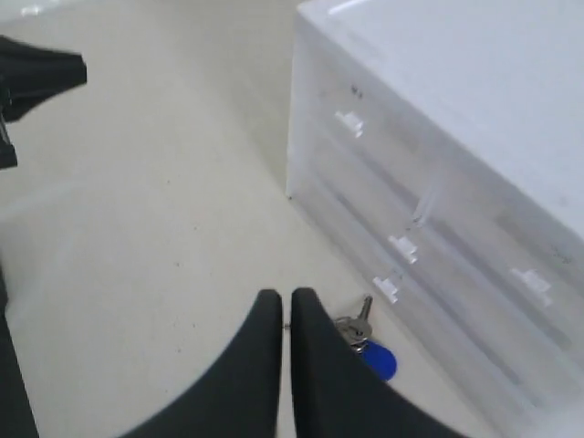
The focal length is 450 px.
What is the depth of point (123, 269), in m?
0.489
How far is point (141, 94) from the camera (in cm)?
67.2
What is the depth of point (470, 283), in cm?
33.2
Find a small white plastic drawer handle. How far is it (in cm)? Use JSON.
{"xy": [351, 122], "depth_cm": 36.6}
